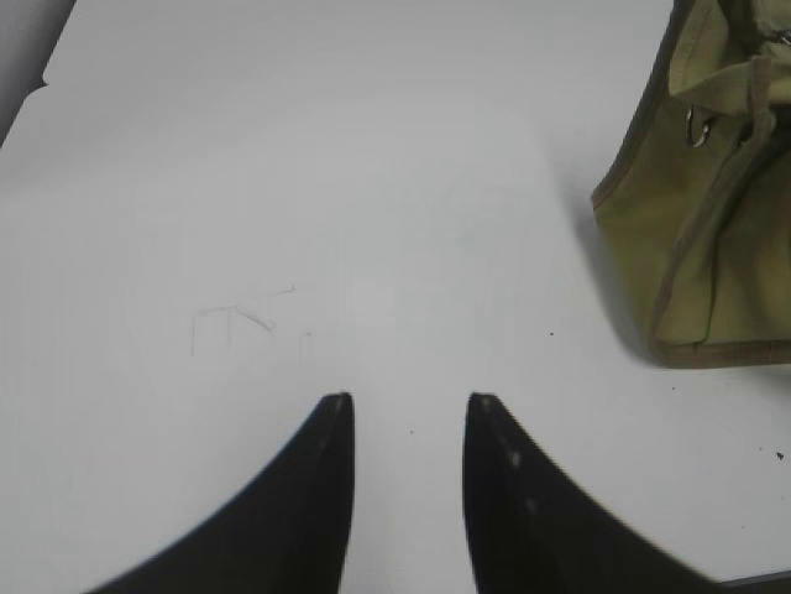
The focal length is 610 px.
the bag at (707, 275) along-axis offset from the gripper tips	23.0 cm
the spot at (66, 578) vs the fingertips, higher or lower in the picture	lower
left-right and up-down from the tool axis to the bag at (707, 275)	17.5 cm to the right and 4.9 cm down
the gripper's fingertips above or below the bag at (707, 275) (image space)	below
